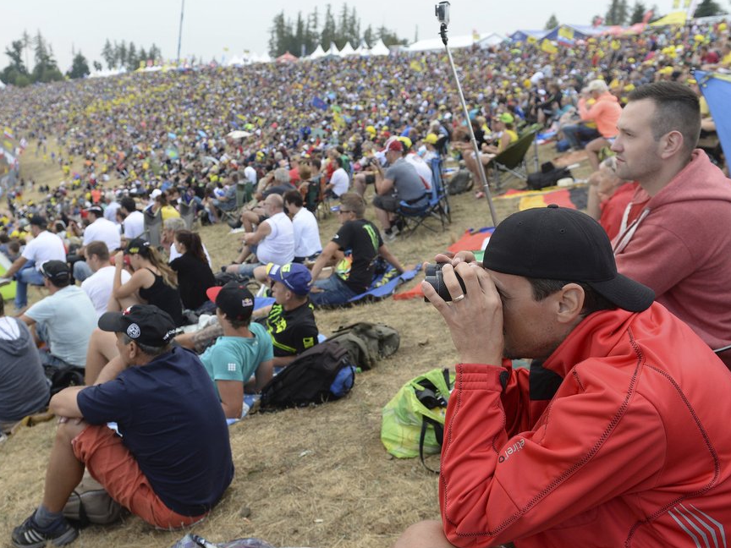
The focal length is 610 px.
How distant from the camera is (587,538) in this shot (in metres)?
1.29

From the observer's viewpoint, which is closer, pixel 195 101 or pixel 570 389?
pixel 570 389

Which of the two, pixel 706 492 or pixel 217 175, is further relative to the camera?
pixel 217 175

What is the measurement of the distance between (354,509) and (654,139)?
209 centimetres

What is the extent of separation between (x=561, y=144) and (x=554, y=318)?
1161cm

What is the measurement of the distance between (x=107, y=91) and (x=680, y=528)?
66.7 meters

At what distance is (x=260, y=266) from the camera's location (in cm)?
746

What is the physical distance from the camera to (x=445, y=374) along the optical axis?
11.1 ft

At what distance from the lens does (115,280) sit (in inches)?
234

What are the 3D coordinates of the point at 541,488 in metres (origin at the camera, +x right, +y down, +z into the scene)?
(0.35, 0.43, 1.20)

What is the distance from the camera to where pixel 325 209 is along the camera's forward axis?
507 inches

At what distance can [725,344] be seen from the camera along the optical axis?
7.30 ft

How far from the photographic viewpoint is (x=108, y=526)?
127 inches

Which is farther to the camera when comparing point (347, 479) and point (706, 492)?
point (347, 479)

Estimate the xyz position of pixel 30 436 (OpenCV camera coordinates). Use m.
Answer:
(-2.50, 1.22, 4.69)

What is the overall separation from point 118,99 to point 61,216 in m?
39.2

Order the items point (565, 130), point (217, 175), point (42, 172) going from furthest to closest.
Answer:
1. point (42, 172)
2. point (217, 175)
3. point (565, 130)

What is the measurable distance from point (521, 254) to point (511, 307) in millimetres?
134

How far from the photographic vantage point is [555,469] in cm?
119

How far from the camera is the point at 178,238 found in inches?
258

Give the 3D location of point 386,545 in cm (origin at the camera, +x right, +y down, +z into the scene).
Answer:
(9, 112, 252)

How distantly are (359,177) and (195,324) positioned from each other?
6410 millimetres

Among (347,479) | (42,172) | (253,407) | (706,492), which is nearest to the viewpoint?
(706,492)
